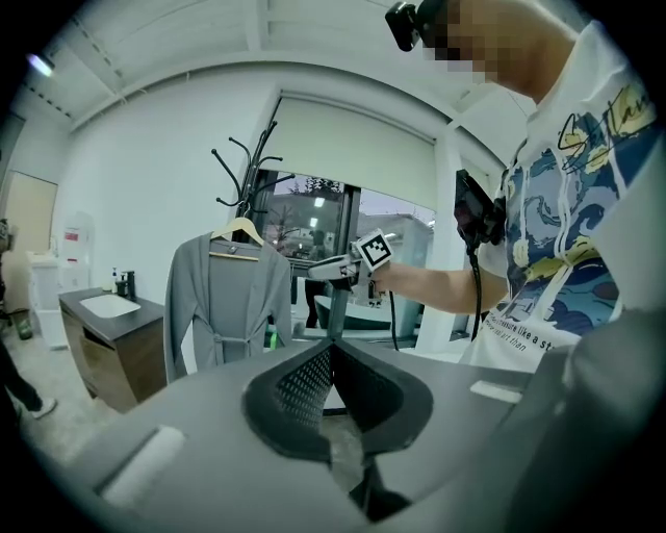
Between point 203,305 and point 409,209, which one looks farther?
point 409,209

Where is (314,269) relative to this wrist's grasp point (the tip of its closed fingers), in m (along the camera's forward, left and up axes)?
(0.252, 0.051, 0.043)

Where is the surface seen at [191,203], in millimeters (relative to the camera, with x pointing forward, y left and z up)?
(709, 837, 363)

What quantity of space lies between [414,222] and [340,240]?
30.44 inches

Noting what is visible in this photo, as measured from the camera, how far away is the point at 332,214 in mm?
1162

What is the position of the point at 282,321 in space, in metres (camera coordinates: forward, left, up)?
(0.639, 0.219, -0.244)

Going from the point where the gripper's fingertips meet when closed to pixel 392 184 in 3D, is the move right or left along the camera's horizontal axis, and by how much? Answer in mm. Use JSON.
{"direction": "right", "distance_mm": 457}

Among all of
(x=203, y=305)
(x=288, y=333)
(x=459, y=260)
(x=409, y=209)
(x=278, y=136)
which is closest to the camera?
(x=203, y=305)

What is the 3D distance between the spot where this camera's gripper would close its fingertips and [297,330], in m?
1.391

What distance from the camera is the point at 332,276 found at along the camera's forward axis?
0.355 m

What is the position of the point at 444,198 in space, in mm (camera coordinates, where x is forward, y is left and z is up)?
(1128, -958, 572)

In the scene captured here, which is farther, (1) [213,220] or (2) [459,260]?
(2) [459,260]

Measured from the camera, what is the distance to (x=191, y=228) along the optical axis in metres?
0.720

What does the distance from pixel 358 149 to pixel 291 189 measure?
0.605 metres

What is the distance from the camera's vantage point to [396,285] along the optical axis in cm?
35.6

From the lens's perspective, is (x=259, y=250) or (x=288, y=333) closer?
(x=259, y=250)

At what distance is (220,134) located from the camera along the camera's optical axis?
70.6 cm

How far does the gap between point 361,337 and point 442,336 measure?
70.7cm

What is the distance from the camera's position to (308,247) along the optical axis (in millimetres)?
1147

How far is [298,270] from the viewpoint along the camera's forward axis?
1.066 metres

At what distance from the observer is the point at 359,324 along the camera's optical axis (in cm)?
148.4

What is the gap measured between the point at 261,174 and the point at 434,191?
1.452 m

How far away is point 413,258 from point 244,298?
4.558ft

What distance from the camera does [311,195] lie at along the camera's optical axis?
1.132 meters

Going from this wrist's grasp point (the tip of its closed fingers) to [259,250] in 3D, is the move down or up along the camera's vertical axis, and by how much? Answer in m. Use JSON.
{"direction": "up", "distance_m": 0.108}

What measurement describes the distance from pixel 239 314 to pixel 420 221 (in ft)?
5.131

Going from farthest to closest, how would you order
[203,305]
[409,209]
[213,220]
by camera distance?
[409,209], [213,220], [203,305]
